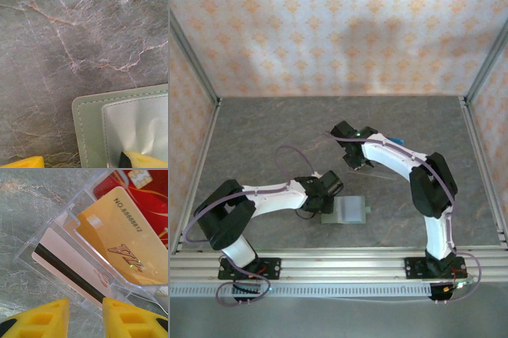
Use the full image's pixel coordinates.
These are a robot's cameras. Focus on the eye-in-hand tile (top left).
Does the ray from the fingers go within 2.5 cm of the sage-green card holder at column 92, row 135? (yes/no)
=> Yes
